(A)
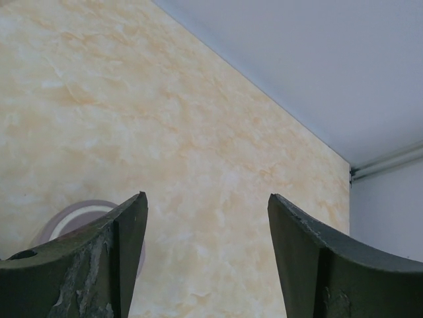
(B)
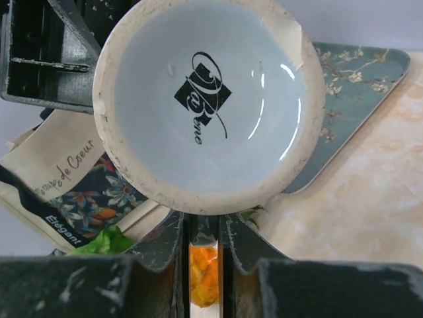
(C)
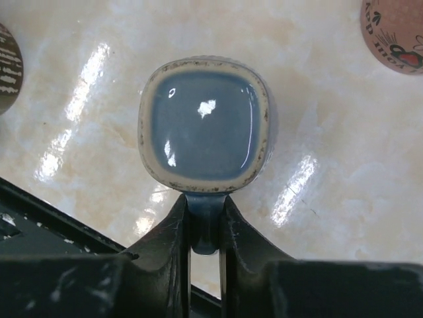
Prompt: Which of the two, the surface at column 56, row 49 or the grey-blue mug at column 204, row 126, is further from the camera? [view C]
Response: the surface at column 56, row 49

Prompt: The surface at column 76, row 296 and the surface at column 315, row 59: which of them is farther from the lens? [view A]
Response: the surface at column 315, row 59

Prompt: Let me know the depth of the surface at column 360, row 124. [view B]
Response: 0.425 m

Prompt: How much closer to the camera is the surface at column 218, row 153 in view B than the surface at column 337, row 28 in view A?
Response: 0.372 m

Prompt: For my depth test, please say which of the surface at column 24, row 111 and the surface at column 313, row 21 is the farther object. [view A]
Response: the surface at column 313, row 21

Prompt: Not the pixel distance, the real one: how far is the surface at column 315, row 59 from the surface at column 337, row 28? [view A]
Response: 0.066 m

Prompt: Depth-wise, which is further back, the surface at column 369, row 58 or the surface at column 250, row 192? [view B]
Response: the surface at column 369, row 58

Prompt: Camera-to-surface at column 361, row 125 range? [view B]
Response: 0.424 m

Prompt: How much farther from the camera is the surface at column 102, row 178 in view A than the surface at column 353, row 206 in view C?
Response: 0.155 m

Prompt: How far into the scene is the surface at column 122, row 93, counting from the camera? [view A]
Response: 0.390 m

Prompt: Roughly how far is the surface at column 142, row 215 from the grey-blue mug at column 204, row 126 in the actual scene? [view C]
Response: 0.111 m

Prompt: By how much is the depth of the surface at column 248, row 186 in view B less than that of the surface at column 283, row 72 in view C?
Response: 0.088 m

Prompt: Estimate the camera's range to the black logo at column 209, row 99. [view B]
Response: 0.090 m

